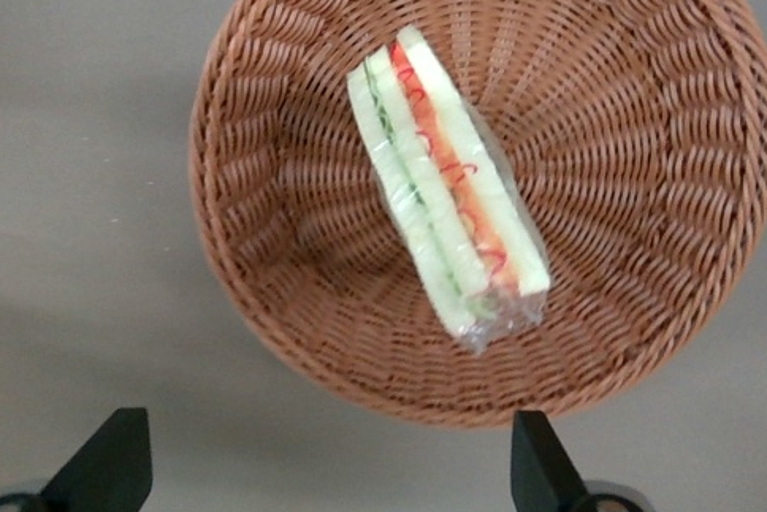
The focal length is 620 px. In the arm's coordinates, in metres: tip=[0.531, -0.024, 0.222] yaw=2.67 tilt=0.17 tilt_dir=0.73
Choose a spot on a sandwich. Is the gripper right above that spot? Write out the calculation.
Sandwich: at (447, 189)
Where the gripper would land: (378, 203)
Offset right in the picture ≈ 0.034 m
Offset up in the picture ≈ 0.030 m
Picture right, in the arm's axes = (cos(yaw), sin(yaw)) = (cos(2.67), sin(2.67)) = (-0.891, 0.454)
Picture up, in the arm's axes = (-sin(yaw), cos(yaw)) = (-0.454, -0.891)
Move = offset right × picture right + offset up × picture up = 0.034 × (-0.891, 0.454) + 0.030 × (-0.454, -0.891) = (-0.044, -0.011) m
Target = tip + move = (0.531, -0.024) + (-0.044, -0.011) = (0.487, -0.035) m
Length of the move = √((-0.044)² + (-0.011)²) = 0.045 m
Lined up (within 0.02 m)? 0.045 ≥ 0.02, so no
